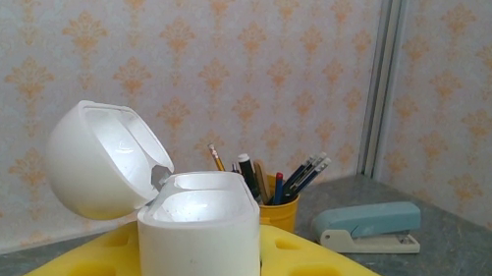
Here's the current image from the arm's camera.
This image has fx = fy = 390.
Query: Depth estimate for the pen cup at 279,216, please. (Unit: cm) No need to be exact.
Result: The camera is 43 cm from the pen cup at 279,216.
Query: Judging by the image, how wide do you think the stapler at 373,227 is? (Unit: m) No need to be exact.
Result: It's about 0.07 m across.
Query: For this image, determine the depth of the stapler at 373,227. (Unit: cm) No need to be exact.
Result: The camera is 54 cm from the stapler at 373,227.
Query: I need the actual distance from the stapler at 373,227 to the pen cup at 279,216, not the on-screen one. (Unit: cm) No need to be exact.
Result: ~20 cm
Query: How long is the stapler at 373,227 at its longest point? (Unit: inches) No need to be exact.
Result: Roughly 6 in.
